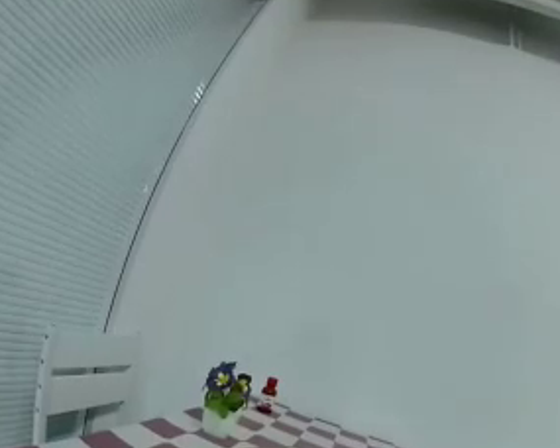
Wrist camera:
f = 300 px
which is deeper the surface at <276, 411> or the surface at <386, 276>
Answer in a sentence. The surface at <386, 276> is the farther one.
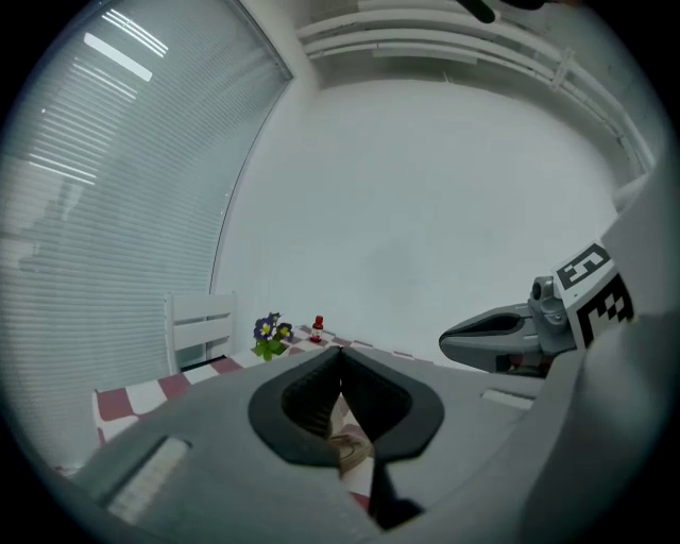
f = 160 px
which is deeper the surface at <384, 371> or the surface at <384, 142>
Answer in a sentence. The surface at <384, 142> is the farther one.
